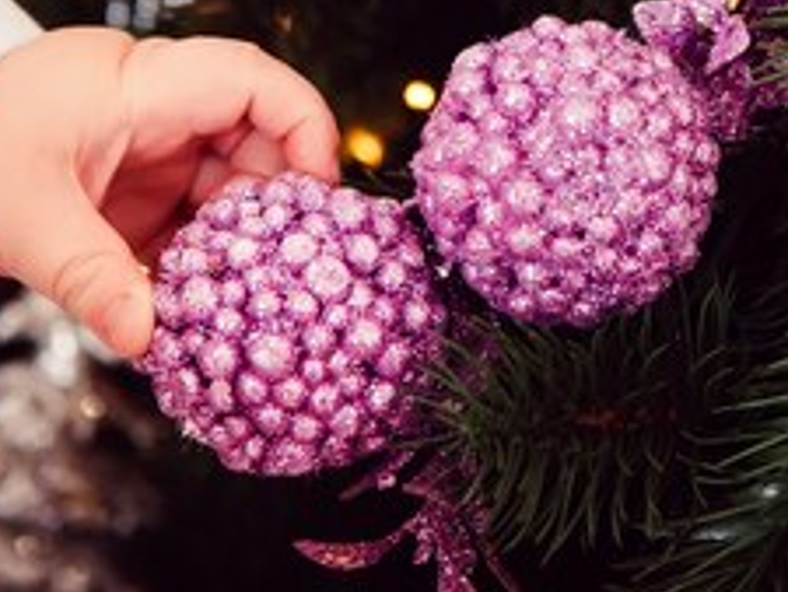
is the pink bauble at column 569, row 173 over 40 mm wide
yes
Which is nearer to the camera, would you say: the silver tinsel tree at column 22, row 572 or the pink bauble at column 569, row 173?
the pink bauble
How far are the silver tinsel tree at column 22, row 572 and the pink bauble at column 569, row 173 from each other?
35.6 cm
